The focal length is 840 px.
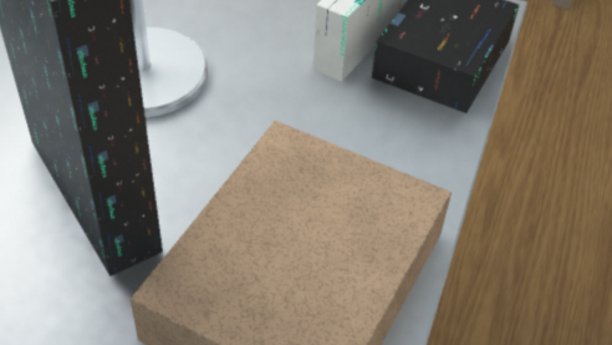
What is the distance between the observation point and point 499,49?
3.090 feet

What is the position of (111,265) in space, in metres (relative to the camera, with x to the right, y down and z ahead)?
(-0.171, 0.082, 0.734)

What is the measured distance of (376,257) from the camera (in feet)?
2.28

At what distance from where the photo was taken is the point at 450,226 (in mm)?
801

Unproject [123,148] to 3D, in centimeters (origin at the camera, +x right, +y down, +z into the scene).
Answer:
(-14.1, -1.8, 64.7)

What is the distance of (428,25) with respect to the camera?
91.8 cm

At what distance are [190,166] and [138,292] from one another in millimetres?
203

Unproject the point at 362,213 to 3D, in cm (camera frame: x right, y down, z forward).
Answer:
(4.8, 3.5, 72.5)

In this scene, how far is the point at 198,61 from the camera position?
0.92 m

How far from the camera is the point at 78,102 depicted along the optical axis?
59.0cm

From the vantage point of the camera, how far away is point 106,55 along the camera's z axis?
0.58 meters

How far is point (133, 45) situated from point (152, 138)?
28.4cm

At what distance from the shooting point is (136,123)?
2.088ft

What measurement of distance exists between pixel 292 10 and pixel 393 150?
25.2 cm

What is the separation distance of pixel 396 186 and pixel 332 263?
0.10 meters

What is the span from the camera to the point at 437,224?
0.74 meters
